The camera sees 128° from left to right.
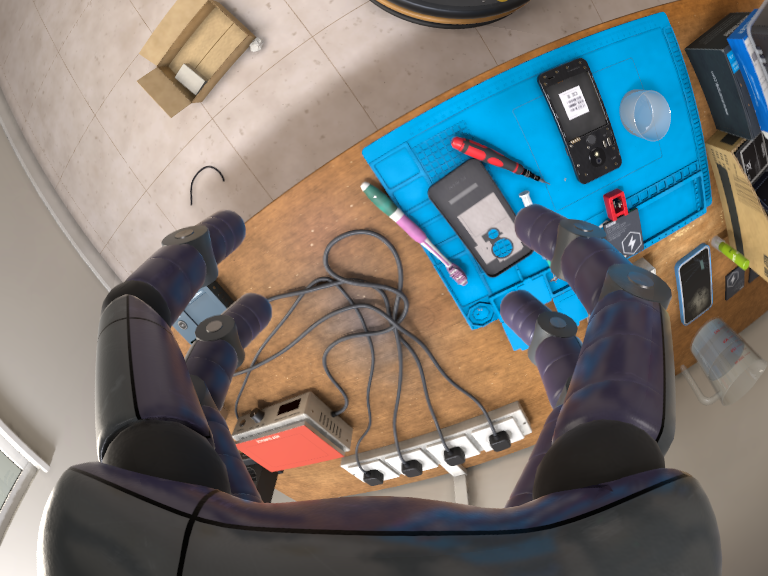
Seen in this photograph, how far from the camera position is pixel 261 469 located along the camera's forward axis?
0.68 metres

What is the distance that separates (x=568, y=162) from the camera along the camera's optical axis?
0.35 m

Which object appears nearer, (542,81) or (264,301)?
(264,301)

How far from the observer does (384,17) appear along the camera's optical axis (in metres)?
0.83

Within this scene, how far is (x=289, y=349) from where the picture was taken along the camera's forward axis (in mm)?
531

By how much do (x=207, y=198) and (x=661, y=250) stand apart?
137.2cm

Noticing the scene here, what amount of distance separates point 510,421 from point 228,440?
574 mm

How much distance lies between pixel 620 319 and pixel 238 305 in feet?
0.49

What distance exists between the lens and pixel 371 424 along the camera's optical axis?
2.056ft

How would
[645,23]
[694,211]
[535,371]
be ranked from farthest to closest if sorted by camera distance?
[535,371]
[694,211]
[645,23]

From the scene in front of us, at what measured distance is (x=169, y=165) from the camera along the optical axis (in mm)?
1095

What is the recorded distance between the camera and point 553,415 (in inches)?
3.90

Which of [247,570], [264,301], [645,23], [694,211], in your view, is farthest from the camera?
[694,211]

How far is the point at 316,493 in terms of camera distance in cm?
83.1

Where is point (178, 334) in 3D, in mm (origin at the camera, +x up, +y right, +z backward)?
(-83, -366, -533)

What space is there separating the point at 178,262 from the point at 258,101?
3.713 feet

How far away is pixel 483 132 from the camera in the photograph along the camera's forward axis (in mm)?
344

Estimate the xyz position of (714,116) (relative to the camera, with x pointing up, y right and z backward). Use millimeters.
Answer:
(242, 466, -277)

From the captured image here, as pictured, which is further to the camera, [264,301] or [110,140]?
[110,140]

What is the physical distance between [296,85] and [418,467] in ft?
3.69

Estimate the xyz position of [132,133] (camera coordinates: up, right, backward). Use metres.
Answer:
(0.618, -1.005, -1.016)

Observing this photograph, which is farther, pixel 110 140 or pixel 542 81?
pixel 110 140

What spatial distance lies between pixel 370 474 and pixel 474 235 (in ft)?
1.77
